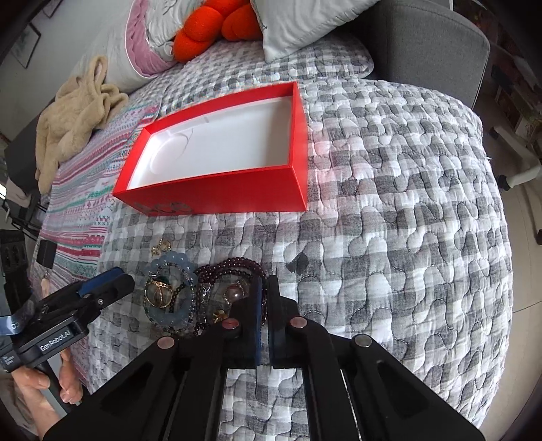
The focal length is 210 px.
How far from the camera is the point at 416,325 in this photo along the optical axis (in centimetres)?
10.2

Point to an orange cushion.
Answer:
(210, 26)

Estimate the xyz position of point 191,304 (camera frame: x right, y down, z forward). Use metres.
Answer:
(-0.059, 0.060, 0.153)

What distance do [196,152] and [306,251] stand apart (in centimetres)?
12.8

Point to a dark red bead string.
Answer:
(230, 263)

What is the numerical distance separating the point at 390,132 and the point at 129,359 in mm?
350

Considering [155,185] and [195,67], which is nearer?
[155,185]

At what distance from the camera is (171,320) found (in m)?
0.15

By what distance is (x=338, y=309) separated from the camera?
0.12 meters

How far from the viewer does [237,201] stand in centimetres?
15.5

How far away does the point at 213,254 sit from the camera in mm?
171

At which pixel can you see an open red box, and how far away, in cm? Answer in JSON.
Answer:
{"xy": [220, 193], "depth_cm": 14.6}

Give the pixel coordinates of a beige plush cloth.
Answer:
(74,112)

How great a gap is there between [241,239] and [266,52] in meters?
0.34

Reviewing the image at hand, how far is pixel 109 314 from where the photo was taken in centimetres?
18.1

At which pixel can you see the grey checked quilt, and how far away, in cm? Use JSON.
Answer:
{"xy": [406, 203], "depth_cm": 13.3}

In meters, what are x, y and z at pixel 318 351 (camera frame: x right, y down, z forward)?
(0.018, 0.042, 0.061)

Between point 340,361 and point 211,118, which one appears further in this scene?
point 211,118

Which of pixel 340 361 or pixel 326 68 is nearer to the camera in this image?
pixel 340 361

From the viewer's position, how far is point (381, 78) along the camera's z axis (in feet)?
0.72

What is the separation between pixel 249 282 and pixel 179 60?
2.598 ft

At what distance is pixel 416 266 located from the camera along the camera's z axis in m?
0.12

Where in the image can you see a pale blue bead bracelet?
[169,263]
